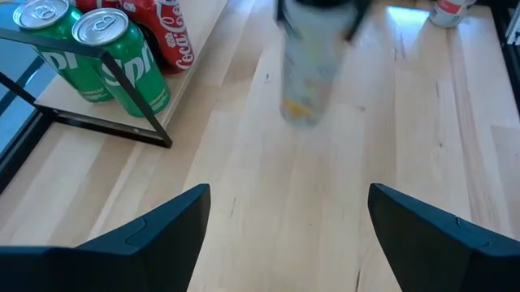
**Question:** hey, in this photo is the red Coca-Cola can @ (x=156, y=15) on the left or right side of the green can @ (x=45, y=19)?
A) right
B) left
**Answer:** A)

**Question:** Say the robot moves its gripper 0.42 meters forward in the direction it's pointing. Would the fingertips end up past where they'd be level with the green can @ (x=45, y=19)?
A) Yes
B) No
**Answer:** A)

**Question:** If the gripper travels 0.5 meters the way it's pointing, do its fingertips stop short of the point level with the red Coca-Cola can @ (x=156, y=15)?
A) Yes
B) No
**Answer:** B)

